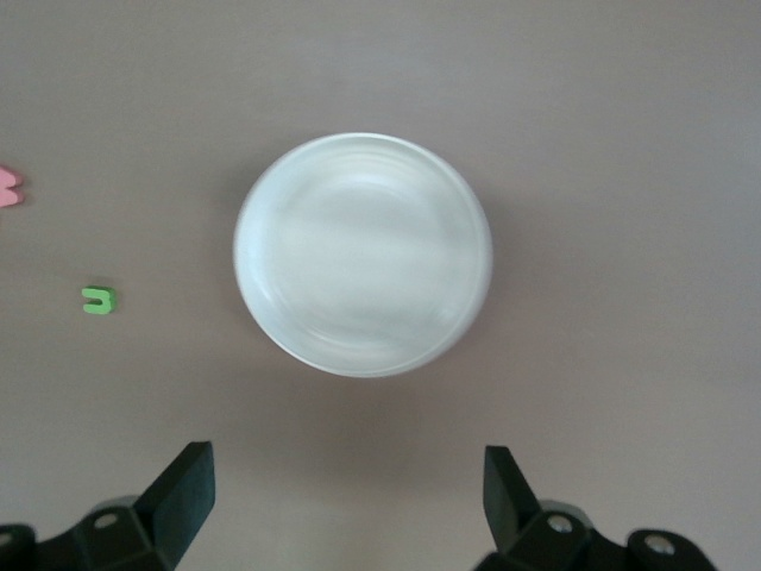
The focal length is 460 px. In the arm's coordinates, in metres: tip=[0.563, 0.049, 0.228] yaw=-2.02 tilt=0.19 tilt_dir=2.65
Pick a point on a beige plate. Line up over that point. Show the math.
Beige plate: pixel (363, 252)
Where the gripper would land: (369, 274)
Offset right in the image ≈ -0.005 m
Offset up in the image ≈ 0.018 m
Image right, in the arm's axes = (cos(yaw), sin(yaw)) = (cos(-2.02), sin(-2.02)) = (-0.434, -0.901)
Image up, in the arm's axes = (-sin(yaw), cos(yaw)) = (0.901, -0.434)
Move = offset right · image right + offset up · image up = -0.005 · (-0.434, -0.901) + 0.018 · (0.901, -0.434) = (0.018, -0.003) m
New position = tip + move = (0.563, 0.049) + (0.018, -0.003) = (0.581, 0.046) m
Length of the move = √(0.018² + (-0.003)²) = 0.018 m
Lined up before the move (within 0.02 m)? 0.018 < 0.02, so yes
